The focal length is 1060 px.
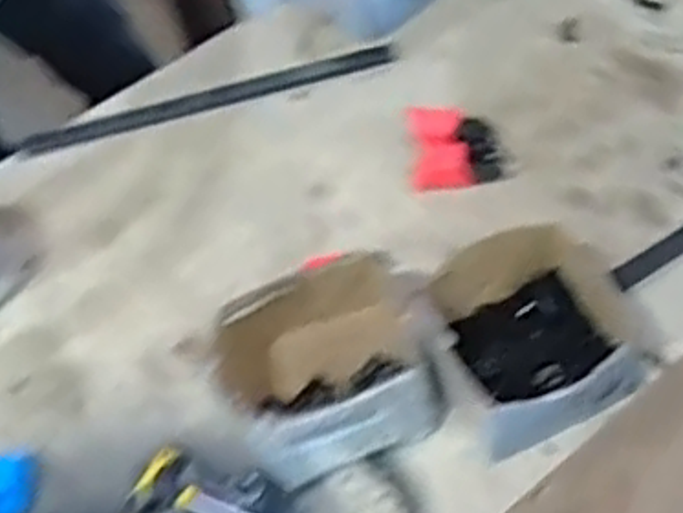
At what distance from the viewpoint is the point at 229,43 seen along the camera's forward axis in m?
1.185

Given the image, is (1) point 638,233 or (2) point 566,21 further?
(2) point 566,21

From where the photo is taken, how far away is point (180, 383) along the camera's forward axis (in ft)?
3.098

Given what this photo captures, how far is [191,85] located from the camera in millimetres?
1189

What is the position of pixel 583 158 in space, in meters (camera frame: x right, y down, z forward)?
(0.230, -0.095, 1.004)

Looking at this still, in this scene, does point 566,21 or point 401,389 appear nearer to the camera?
point 401,389

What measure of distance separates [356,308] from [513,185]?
0.203 m

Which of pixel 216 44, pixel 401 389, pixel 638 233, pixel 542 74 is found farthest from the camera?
pixel 216 44

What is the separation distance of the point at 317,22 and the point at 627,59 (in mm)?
340

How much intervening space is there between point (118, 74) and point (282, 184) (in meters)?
0.739

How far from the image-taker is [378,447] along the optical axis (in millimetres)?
838

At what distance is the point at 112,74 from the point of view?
172.2 centimetres

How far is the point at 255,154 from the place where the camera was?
43.38 inches

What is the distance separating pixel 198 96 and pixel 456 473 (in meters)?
0.511

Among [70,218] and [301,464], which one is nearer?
[301,464]

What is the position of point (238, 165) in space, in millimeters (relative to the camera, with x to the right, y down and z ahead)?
(-97, -88, 1099)

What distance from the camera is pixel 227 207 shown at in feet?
3.515

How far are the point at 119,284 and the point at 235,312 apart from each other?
211mm

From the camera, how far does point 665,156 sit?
3.273ft

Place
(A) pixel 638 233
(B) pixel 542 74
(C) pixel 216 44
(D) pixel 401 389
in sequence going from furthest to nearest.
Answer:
1. (C) pixel 216 44
2. (B) pixel 542 74
3. (A) pixel 638 233
4. (D) pixel 401 389

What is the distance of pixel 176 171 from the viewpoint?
1.103m

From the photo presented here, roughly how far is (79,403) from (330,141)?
349 millimetres

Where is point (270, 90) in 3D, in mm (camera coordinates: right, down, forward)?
(-68, -168, 1133)
